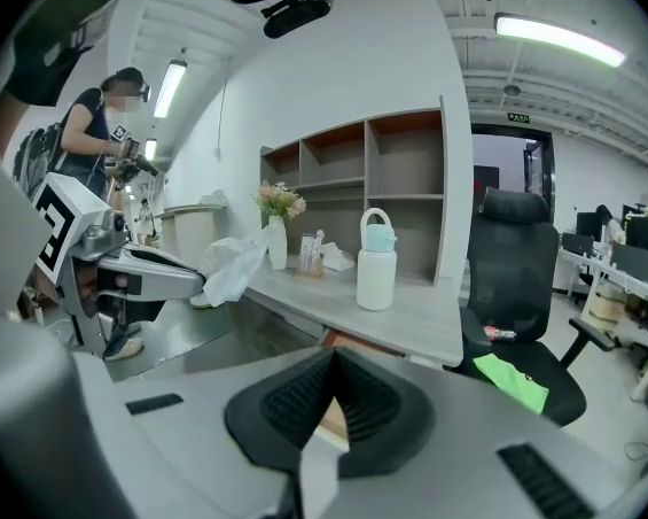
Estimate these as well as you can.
which is deeper pixel 349,180 or the desk @ 408,328
Answer in a sentence.
=> Of pixel 349,180 and the desk @ 408,328, the camera is farther from pixel 349,180.
Looking at this photo, what's the depth of pixel 491,241? Use cm. Answer in a sentence.
=> The camera's distance to pixel 491,241 comes out to 60.1 centimetres.
Depth of pixel 443,209 from the viewer? Use cm. Answer in a sentence.
=> The estimated depth of pixel 443,209 from the camera is 42.2 centimetres.
